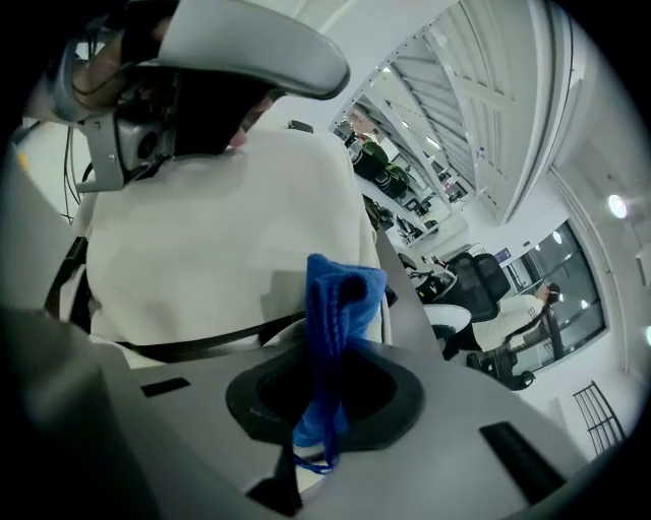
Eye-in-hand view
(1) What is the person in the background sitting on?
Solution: a chair
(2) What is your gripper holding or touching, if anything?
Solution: a blue cloth
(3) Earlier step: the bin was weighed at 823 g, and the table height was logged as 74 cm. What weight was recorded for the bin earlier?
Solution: 823 g
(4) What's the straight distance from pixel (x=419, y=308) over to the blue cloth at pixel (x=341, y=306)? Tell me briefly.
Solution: Pixel (x=419, y=308) and the blue cloth at pixel (x=341, y=306) sit about 0.482 m from each other.
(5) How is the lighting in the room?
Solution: bright, with ceiling lights on
